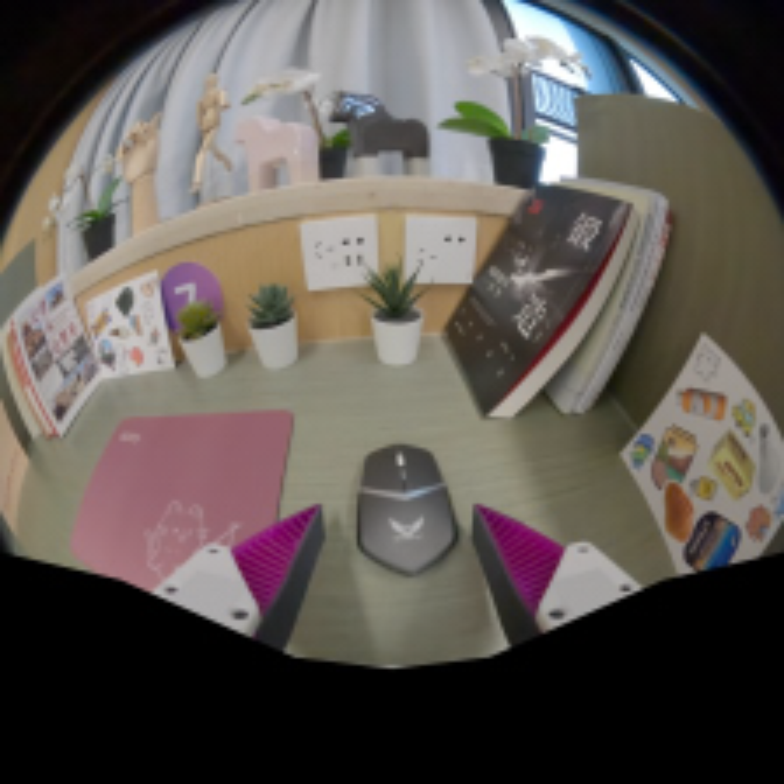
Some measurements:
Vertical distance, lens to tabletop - 8 inches
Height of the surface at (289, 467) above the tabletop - 0 inches
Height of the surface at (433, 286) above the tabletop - 3 inches
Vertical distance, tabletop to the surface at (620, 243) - 7 inches
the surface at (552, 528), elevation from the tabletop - 0 inches
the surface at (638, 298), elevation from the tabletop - 5 inches
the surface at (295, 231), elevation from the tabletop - 6 inches
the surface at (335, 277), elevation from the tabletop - 4 inches
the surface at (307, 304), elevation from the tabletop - 2 inches
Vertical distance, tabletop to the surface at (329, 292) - 3 inches
